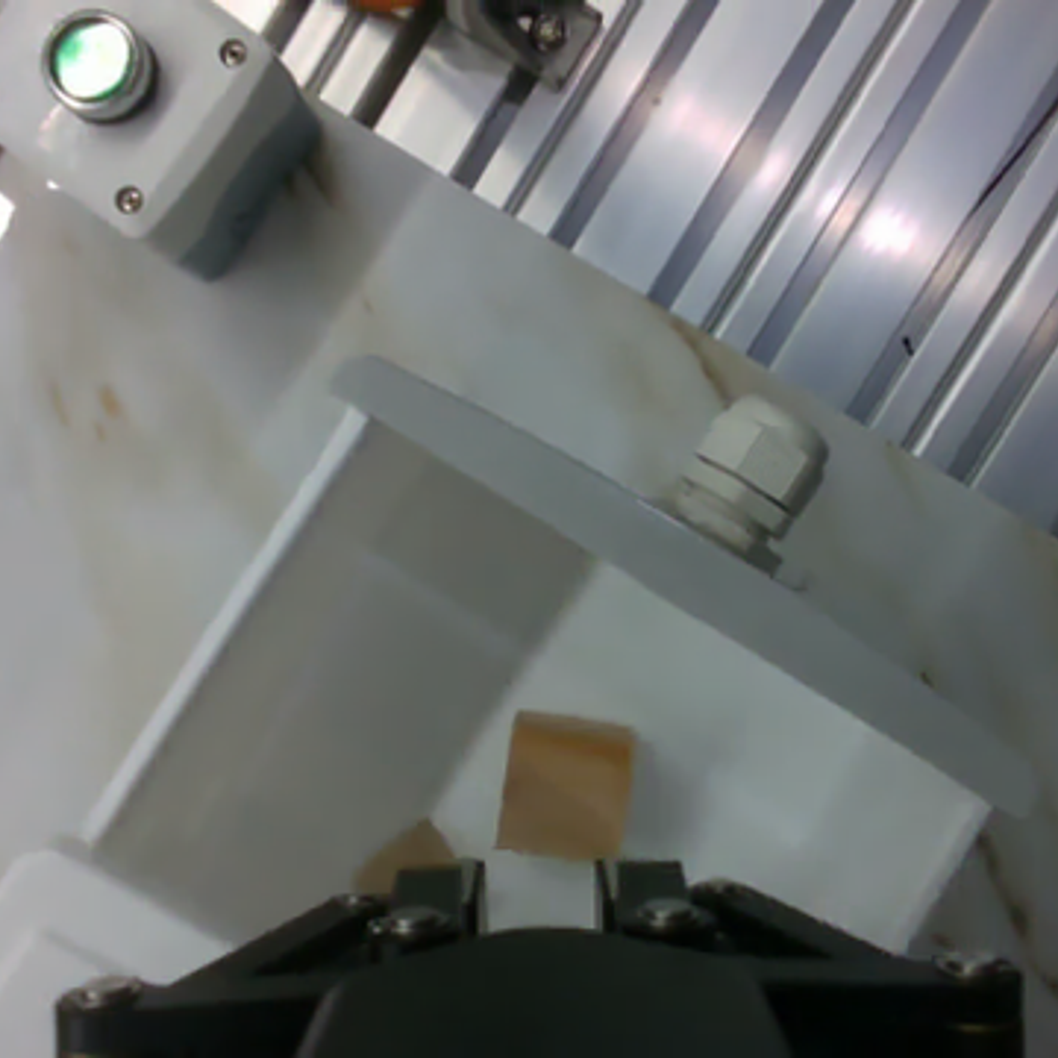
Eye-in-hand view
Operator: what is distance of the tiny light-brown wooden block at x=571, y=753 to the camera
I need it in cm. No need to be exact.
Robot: The camera is 32cm from the tiny light-brown wooden block at x=571, y=753.
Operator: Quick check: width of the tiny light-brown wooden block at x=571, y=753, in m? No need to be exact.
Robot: Approximately 0.03m.
